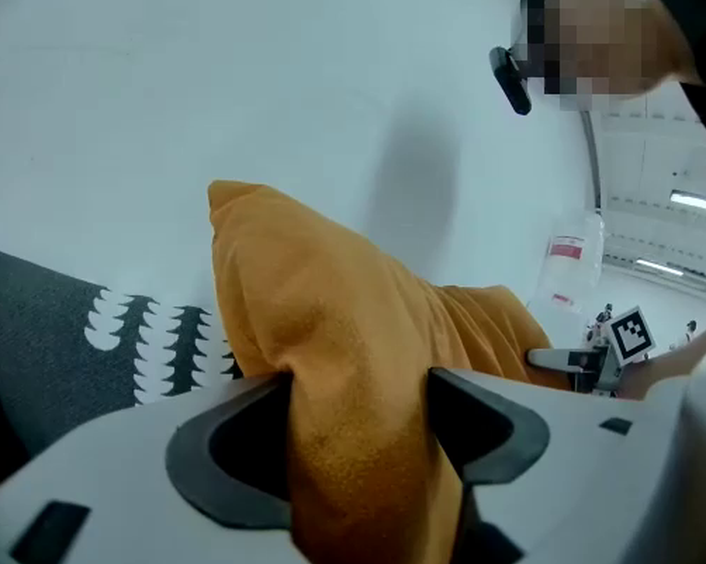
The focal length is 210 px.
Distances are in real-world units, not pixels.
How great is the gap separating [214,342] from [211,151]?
0.221 metres

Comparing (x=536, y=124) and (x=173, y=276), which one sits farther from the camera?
(x=536, y=124)

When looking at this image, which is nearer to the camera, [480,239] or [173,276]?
[173,276]

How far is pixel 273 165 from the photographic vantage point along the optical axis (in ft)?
0.771

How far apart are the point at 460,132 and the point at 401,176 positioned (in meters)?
0.205

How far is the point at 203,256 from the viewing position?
0.227 m

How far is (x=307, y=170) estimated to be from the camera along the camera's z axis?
25.6 centimetres

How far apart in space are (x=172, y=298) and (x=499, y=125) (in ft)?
2.576

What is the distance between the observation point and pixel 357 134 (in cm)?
27.0

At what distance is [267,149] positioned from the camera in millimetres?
226

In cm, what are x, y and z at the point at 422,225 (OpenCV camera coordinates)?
(12.9, -10.5, 37.3)

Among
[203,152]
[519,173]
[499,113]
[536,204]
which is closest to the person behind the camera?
[203,152]

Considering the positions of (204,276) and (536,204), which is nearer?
(204,276)

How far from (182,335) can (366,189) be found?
308 millimetres

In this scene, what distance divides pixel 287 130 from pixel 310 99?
0.057 m

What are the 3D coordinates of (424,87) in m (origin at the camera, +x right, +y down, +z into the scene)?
(0.128, -0.358, 0.289)

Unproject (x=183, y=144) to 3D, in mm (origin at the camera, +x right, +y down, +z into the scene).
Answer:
(-197, -154, 179)

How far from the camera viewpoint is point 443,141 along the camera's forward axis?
1.125ft

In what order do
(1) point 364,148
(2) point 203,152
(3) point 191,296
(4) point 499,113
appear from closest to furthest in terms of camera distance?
1. (2) point 203,152
2. (3) point 191,296
3. (1) point 364,148
4. (4) point 499,113

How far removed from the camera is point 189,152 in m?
0.185

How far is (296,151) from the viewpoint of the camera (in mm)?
241

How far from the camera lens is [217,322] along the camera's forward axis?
23.0 cm

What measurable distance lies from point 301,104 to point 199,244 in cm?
22.0
